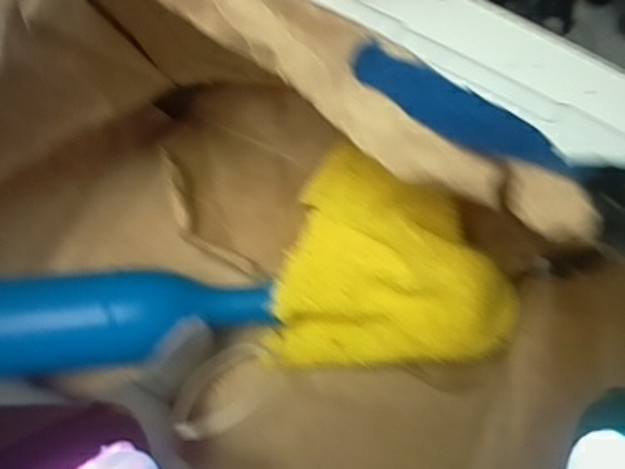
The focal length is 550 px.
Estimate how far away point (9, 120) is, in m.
0.145
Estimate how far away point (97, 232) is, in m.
0.203
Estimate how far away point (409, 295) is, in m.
0.179
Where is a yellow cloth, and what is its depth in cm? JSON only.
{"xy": [384, 285], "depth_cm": 18.0}
